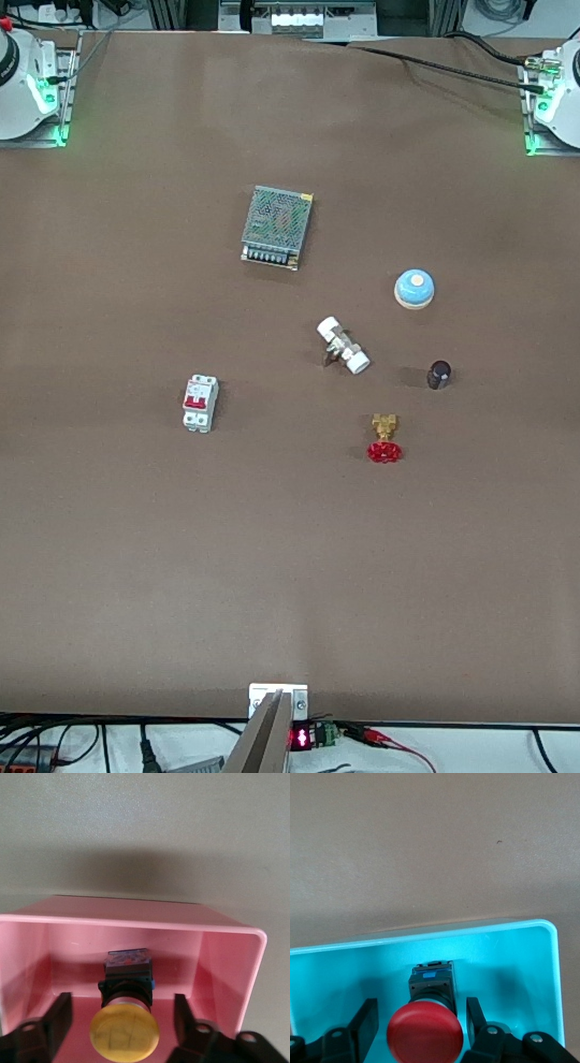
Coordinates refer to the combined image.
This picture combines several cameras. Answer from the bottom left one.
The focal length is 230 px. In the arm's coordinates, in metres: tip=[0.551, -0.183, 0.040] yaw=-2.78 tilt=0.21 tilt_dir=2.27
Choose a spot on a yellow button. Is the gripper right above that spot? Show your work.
Yellow button: at (124, 1033)
Going straight down, the gripper lands at: (124, 1003)
Gap right in the image: about -0.001 m
Gap up in the image: about 0.012 m (as if seen from straight overhead; perspective puts the point's pixel below the landing spot)
Image right, in the arm's axes = (cos(yaw), sin(yaw)) = (cos(-2.78), sin(-2.78)) = (-0.935, -0.354)
Image up, in the arm's axes = (-sin(yaw), cos(yaw)) = (0.354, -0.935)
Move = gap right * image right + gap up * image up = -0.001 * (-0.935, -0.354) + 0.012 * (0.354, -0.935) = (0.005, -0.011) m
New position = tip + move = (0.551, -0.183) + (0.005, -0.011) = (0.556, -0.194) m
Length of the move = sqrt(0.005^2 + (-0.011)^2) = 0.012 m
Lined up (within 0.02 m)? 0.012 < 0.02, so yes
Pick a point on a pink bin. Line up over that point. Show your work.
Pink bin: at (17, 954)
Going straight down, the gripper lands at: (124, 1003)
Gap right in the image: about -0.061 m
Gap up in the image: about 0.047 m
Image right, in the arm's axes = (cos(yaw), sin(yaw)) = (cos(-2.78), sin(-2.78)) = (-0.935, -0.354)
Image up, in the arm's axes = (-sin(yaw), cos(yaw)) = (0.354, -0.935)
Move = gap right * image right + gap up * image up = -0.061 * (-0.935, -0.354) + 0.047 * (0.354, -0.935) = (0.074, -0.022) m
New position = tip + move = (0.551, -0.183) + (0.074, -0.022) = (0.625, -0.205) m
Length of the move = sqrt(0.074^2 + (-0.022)^2) = 0.077 m
Lined up before the move (within 0.02 m)? 0.077 >= 0.02, so no
